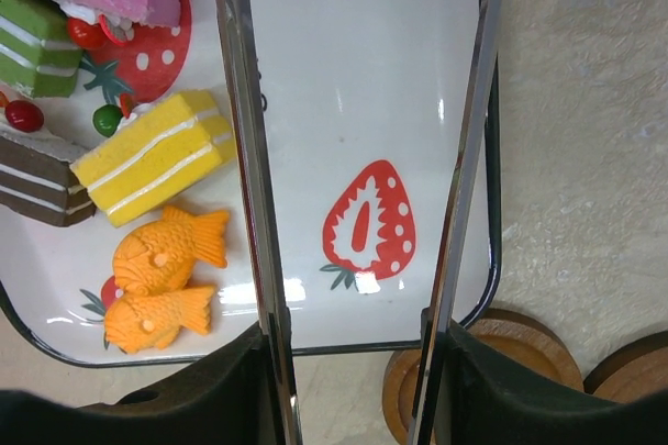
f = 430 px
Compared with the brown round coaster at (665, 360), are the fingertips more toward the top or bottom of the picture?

Top.

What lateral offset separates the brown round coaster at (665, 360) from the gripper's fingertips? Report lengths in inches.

Right by 6.2 inches.

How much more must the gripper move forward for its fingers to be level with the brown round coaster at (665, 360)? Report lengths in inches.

0.7 inches.

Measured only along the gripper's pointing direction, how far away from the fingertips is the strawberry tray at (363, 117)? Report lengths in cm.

9.2 centimetres.

